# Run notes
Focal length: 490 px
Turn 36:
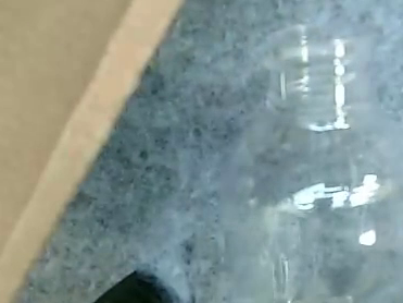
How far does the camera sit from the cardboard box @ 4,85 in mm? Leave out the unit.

114

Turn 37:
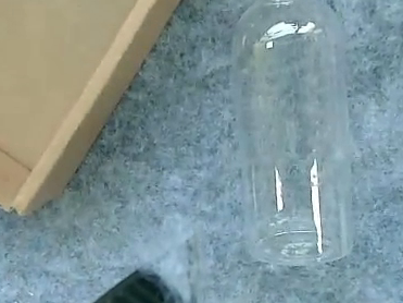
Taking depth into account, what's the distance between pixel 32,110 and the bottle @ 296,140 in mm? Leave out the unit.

114

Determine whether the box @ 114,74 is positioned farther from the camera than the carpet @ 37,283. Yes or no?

No

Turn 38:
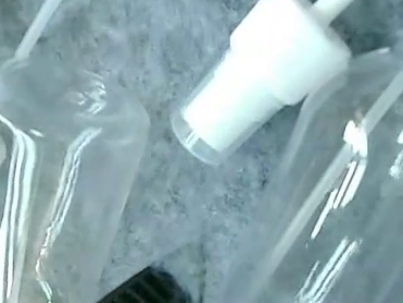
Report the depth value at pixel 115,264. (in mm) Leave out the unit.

163

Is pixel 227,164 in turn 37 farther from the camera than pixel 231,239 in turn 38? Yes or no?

Yes

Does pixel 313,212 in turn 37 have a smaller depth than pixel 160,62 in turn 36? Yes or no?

No

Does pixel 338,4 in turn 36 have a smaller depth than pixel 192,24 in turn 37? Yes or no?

Yes

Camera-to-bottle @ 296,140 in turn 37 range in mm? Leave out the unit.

206

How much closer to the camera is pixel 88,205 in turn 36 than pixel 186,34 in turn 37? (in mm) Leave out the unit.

80

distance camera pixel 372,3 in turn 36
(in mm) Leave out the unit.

102

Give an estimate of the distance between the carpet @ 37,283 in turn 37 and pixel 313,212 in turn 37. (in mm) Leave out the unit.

131

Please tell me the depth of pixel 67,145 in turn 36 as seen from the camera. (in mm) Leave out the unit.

76

